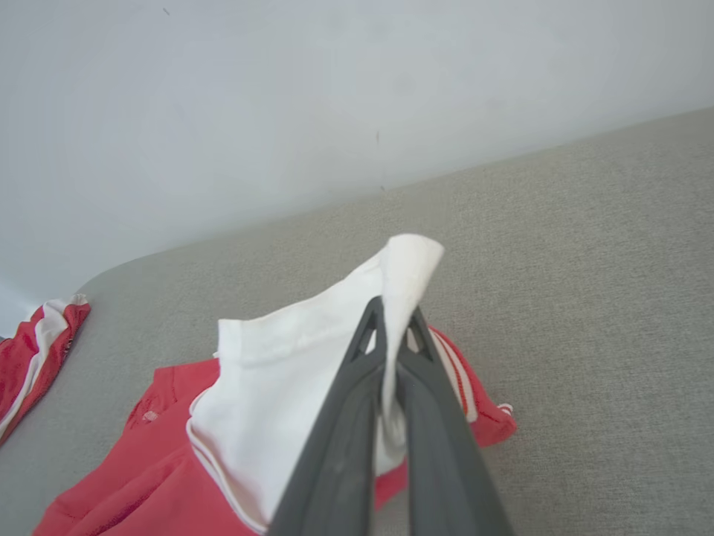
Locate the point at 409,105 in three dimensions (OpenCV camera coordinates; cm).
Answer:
(7.4, -22.6, 51.7)

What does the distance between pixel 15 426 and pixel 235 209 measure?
438 millimetres

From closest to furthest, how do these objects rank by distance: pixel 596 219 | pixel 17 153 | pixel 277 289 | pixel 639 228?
pixel 639 228 → pixel 596 219 → pixel 277 289 → pixel 17 153

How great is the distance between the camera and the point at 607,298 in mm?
239

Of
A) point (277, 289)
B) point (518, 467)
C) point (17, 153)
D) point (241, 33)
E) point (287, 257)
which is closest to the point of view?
point (518, 467)

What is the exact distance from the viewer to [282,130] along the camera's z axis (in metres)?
0.583

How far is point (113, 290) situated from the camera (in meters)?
0.593

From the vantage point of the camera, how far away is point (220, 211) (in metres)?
0.724

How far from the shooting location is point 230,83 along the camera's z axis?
54.6cm

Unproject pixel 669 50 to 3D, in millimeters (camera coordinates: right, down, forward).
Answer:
(375, -266, 400)

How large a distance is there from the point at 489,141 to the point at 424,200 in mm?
204

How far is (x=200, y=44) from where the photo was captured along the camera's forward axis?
51.6 centimetres

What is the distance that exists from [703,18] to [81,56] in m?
0.797

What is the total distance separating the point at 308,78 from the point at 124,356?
41.9cm

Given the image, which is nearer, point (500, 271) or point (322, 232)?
point (500, 271)

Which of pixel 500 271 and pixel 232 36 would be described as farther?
pixel 232 36

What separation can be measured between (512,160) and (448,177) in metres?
0.074

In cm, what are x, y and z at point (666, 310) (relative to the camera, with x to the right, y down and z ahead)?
(20.8, 2.7, 21.7)

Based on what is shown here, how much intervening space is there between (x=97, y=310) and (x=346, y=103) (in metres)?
0.472

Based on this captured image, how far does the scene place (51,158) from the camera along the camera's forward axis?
703 mm

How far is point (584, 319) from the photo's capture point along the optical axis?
23.6 cm

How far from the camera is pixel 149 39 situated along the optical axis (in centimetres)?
52.2

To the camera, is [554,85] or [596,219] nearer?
[596,219]
